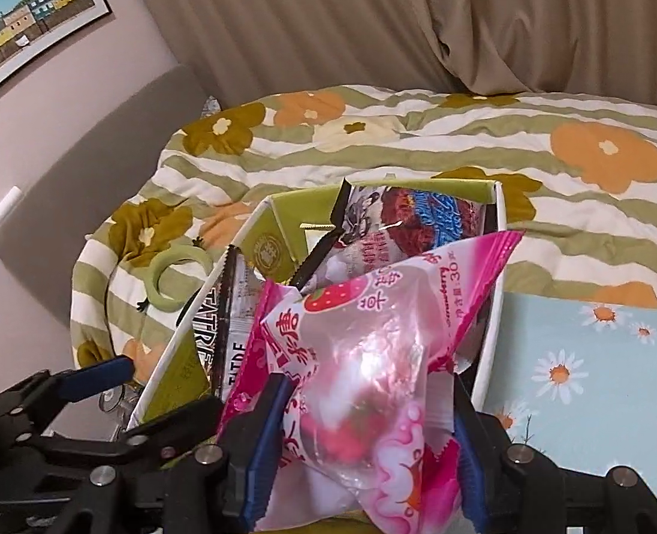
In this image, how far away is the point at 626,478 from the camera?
52 millimetres

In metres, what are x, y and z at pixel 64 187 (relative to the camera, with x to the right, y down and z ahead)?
(-0.830, -0.259, 0.917)

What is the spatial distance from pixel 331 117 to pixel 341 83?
0.295 metres

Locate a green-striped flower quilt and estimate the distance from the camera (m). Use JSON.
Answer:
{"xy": [600, 164], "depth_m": 0.611}

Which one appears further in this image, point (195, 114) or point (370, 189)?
point (195, 114)

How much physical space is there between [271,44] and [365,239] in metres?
1.321

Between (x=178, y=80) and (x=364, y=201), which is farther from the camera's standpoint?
(x=178, y=80)

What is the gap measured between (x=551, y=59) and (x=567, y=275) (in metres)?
0.813

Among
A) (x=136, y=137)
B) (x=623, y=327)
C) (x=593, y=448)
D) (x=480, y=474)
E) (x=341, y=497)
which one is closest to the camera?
(x=480, y=474)

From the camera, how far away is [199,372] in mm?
323

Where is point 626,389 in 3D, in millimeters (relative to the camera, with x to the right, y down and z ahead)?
(254, 102, 226)

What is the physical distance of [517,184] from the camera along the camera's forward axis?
0.655 meters

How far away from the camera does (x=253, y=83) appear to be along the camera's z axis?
53.23 inches

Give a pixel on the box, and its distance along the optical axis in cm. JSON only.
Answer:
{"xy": [484, 367], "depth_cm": 18.4}

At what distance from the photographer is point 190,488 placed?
6.3cm

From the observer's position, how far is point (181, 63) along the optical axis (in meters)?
1.334

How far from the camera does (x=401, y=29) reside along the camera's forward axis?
1039 millimetres

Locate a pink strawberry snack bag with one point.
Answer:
(360, 362)

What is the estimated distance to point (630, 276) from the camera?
1.491 ft

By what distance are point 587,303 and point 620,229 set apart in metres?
0.348
